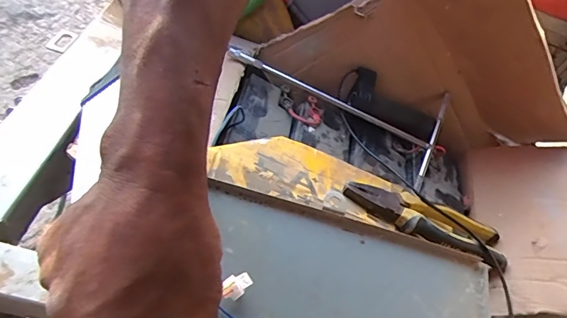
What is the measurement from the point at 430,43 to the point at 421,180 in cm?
17.9

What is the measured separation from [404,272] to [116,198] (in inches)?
10.86

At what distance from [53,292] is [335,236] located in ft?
0.790

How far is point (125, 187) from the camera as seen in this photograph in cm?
21.6

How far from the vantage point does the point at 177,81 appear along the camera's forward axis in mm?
219

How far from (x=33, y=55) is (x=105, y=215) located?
1.792 m

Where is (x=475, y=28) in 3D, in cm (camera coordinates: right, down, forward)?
(23.2, -15.8, 52.3)

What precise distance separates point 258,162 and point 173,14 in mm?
221

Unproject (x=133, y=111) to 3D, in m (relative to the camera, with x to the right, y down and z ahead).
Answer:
(-0.077, -0.025, 0.222)

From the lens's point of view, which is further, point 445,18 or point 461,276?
point 445,18

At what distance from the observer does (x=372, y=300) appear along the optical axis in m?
0.371

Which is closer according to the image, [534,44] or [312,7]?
[534,44]

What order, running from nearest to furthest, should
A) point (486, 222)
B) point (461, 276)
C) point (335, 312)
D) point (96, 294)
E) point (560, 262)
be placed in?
point (96, 294)
point (335, 312)
point (461, 276)
point (560, 262)
point (486, 222)

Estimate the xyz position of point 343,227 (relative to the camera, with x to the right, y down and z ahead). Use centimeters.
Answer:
(5.5, 6.3, 39.9)

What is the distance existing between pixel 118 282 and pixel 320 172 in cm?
28.8

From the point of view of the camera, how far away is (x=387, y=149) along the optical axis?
0.596m

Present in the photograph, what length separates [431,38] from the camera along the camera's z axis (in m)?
0.559

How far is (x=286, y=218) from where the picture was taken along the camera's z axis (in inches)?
15.41

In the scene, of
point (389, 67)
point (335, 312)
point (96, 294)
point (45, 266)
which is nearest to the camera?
point (96, 294)

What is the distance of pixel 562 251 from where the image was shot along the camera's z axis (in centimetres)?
47.3

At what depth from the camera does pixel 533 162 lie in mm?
589

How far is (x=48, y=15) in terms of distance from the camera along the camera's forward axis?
6.186 ft

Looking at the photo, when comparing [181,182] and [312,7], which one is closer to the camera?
[181,182]
